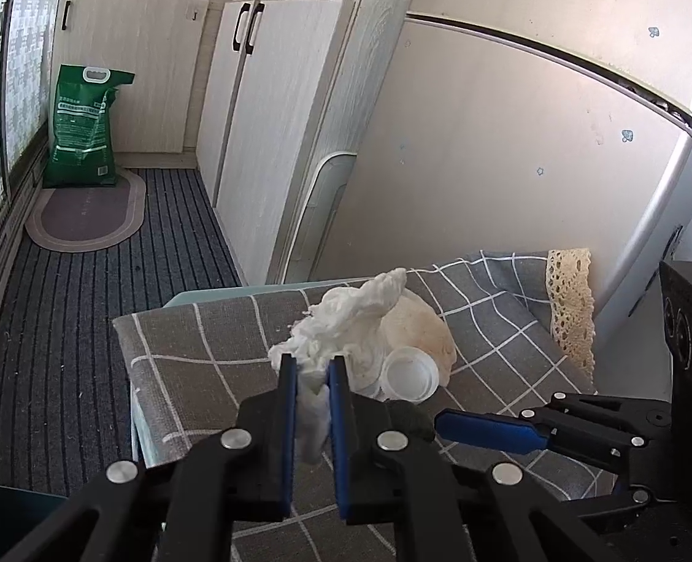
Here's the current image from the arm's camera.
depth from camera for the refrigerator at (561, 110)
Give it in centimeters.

The refrigerator at (561, 110) sits about 27.0 cm away.

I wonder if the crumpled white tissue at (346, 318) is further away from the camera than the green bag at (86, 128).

no

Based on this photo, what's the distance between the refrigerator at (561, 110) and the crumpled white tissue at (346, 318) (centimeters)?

Around 28.7 cm, point to point.

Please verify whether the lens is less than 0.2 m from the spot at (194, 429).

yes

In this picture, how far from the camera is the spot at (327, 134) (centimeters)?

54.9 cm, roughly.

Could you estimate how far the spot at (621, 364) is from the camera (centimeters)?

50.9 cm from the camera.

